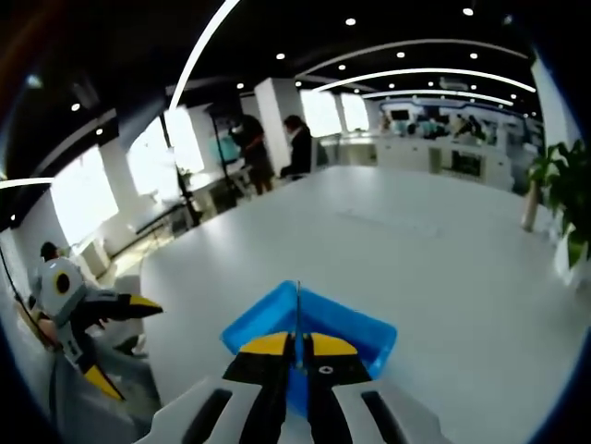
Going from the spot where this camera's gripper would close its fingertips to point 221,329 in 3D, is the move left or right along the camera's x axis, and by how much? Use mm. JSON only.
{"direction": "left", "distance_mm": 129}

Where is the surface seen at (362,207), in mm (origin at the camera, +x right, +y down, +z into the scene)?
(195, -88, 566)

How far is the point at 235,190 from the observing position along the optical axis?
238.9cm

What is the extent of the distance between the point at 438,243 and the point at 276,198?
62.8cm

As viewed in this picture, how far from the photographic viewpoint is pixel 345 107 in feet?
15.790

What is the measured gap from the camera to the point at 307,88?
4.004 meters

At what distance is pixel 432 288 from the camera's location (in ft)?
0.847

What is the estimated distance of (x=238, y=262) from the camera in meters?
0.444

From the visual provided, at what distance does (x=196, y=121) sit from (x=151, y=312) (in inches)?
178.08

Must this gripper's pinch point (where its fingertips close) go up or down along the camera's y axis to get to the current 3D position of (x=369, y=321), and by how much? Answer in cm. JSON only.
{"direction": "down", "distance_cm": 2.9}

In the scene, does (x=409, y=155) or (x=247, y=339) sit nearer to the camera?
(x=247, y=339)

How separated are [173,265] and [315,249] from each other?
416 millimetres

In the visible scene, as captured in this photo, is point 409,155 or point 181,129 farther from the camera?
point 181,129

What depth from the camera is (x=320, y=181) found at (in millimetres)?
908

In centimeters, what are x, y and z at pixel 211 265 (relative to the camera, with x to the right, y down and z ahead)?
(-21.6, 7.2, 45.3)

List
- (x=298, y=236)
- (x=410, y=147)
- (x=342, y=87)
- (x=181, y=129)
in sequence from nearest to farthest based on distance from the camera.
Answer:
(x=298, y=236)
(x=410, y=147)
(x=181, y=129)
(x=342, y=87)

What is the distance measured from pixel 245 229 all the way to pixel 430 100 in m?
6.008

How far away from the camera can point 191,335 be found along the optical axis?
0.890 ft

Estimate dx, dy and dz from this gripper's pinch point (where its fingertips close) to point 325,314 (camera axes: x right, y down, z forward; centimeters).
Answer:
(3.2, 3.9, 11.3)

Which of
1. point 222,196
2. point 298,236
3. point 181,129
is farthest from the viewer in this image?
point 181,129

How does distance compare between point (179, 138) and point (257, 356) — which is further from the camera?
point (179, 138)

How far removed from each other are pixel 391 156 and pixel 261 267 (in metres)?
2.528

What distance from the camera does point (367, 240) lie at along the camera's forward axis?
0.416 m

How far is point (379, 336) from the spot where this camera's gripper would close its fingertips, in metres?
0.113

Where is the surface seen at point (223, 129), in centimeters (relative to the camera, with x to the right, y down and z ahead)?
(-76.2, -111.4, 170.6)

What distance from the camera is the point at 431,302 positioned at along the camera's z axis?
23.6 cm

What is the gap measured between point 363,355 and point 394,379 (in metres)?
0.052
